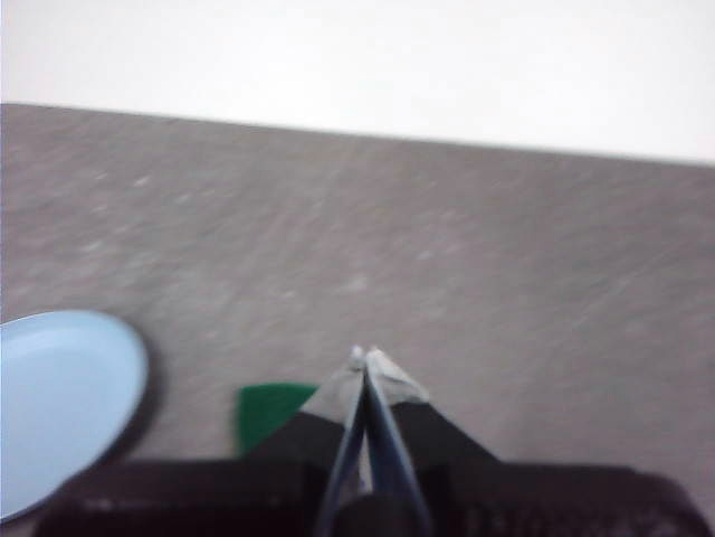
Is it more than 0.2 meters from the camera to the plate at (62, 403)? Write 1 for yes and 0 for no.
1
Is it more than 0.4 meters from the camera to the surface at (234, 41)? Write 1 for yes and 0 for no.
1
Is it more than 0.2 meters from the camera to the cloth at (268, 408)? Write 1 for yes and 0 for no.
1
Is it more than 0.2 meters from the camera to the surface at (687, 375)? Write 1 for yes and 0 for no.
1
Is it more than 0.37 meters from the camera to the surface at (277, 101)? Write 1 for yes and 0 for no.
1
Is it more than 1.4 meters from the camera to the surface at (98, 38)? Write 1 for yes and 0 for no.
0
